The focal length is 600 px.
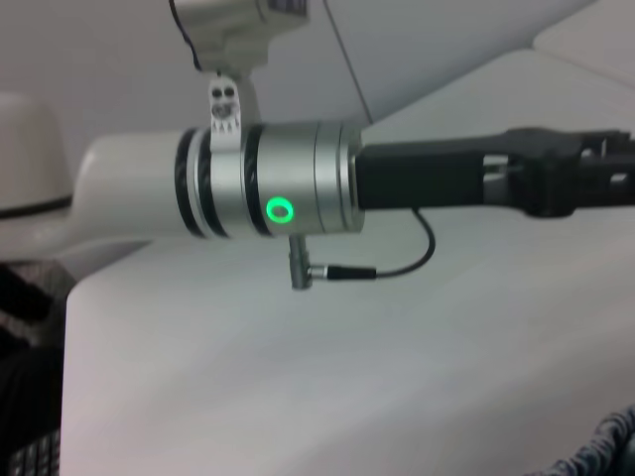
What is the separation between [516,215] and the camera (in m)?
0.479

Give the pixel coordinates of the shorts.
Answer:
(607, 448)

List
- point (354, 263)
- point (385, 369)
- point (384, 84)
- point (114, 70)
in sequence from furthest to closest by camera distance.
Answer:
point (384, 84) → point (114, 70) → point (354, 263) → point (385, 369)

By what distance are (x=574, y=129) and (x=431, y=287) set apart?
0.208 metres

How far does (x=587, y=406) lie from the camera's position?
341mm

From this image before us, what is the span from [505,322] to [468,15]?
395 millimetres

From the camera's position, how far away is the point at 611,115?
1.730 ft

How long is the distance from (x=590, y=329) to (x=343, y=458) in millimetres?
173

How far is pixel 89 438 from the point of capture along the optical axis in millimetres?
471

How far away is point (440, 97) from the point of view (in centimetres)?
66.4

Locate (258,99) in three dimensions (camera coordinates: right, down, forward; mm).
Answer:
(-70, -150, 646)

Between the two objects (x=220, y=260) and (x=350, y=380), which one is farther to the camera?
(x=220, y=260)

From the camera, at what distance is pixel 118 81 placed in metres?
0.591

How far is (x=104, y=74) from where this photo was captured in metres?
0.583

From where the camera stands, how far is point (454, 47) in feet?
2.217

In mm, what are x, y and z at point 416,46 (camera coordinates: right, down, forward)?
(101, -212, 662)

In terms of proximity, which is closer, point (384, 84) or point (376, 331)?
point (376, 331)

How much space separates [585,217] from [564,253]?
0.129 ft
